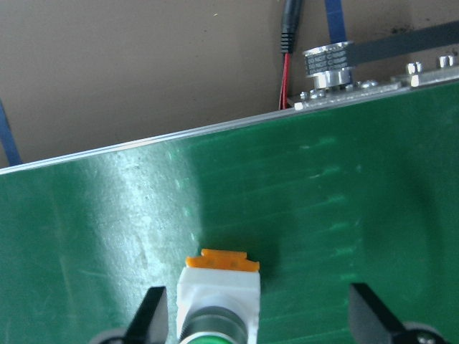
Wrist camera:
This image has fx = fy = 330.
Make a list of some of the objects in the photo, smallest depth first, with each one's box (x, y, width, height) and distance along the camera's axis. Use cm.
white orange plastic part: [177, 249, 83, 95]; 16.1 cm
black cable connector: [280, 0, 23, 54]; 20.3 cm

